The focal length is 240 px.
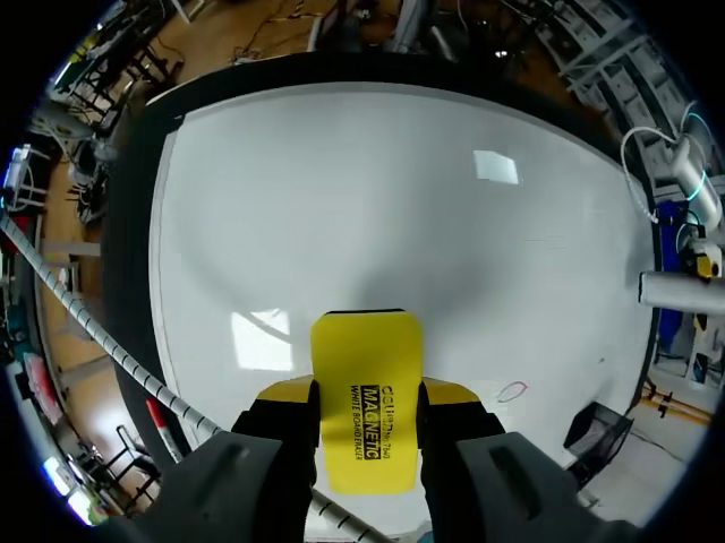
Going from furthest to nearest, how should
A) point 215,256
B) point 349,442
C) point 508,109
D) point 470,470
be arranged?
point 508,109 → point 215,256 → point 349,442 → point 470,470

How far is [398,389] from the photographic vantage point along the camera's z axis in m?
0.09

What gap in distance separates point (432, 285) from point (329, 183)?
113mm

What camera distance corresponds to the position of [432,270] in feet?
0.60

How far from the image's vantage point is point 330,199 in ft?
0.57

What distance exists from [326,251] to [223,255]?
0.09m

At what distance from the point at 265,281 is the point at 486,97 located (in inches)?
11.45

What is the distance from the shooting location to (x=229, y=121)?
0.16m

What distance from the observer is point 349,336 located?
0.09 meters

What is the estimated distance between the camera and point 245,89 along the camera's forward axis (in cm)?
16.4

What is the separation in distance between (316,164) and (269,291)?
0.11 metres

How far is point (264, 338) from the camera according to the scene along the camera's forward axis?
0.17 metres

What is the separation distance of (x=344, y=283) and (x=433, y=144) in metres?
0.14

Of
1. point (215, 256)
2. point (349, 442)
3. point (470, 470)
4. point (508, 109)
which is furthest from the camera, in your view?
point (508, 109)

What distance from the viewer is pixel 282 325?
0.568 feet

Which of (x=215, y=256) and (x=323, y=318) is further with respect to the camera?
(x=215, y=256)

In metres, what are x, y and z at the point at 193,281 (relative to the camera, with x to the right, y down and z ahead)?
(-0.150, 0.004, 0.165)

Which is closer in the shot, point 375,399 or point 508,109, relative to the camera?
point 375,399

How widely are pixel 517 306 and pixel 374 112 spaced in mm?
220

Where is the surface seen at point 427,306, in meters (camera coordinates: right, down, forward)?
(0.047, 0.023, 0.183)

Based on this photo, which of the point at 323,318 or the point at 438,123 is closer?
the point at 323,318

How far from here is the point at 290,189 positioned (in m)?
0.17

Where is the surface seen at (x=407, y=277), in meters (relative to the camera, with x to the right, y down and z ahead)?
(0.030, 0.001, 0.181)
